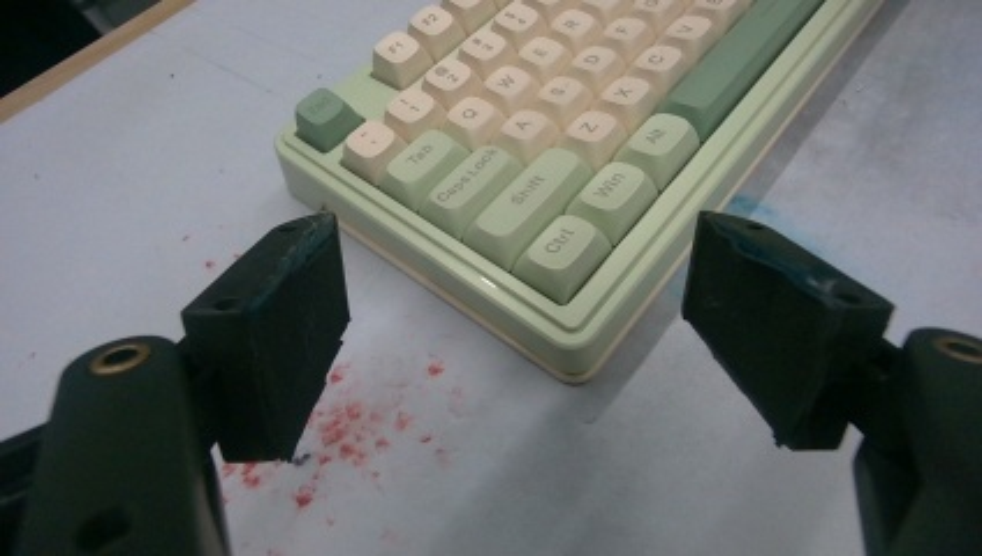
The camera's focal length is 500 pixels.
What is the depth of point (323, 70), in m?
0.262
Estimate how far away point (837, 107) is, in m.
0.176
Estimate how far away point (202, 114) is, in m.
0.262
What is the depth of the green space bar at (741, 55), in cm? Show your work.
True size ≈ 1.7 cm
Opposite edges: (722, 39), (761, 72)
Size in the image = sqrt((761 - 722)^2 + (72 - 39)^2) = 51 px
Distance from the camera = focal length * true size / size in the image = 500 * 1.7 / 51 = 16.7 cm
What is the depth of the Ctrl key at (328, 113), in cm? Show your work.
True size ≈ 1.9 cm
Opposite edges: (304, 139), (343, 99)
Size in the image = sqrt((343 - 304)^2 + (139 - 99)^2) = 56 px
Distance from the camera = focal length * true size / size in the image = 500 * 1.9 / 56 = 17.0 cm
